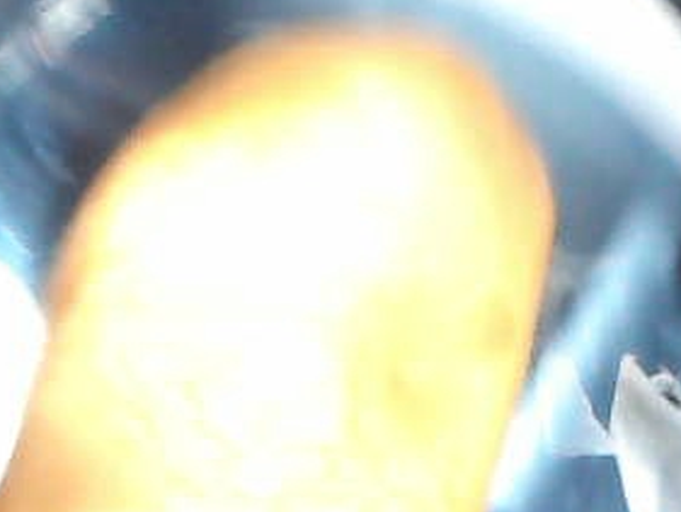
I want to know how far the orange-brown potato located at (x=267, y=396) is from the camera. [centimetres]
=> Roughly 10.7 cm.
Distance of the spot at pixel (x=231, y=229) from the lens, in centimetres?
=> Roughly 10.5 cm.
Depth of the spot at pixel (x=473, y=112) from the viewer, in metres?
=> Roughly 0.110 m.
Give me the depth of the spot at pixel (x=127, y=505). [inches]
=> Roughly 4.3 in.
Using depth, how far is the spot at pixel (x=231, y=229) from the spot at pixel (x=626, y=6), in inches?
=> Roughly 3.4 in.
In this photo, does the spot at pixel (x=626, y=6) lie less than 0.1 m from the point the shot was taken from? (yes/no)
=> No.
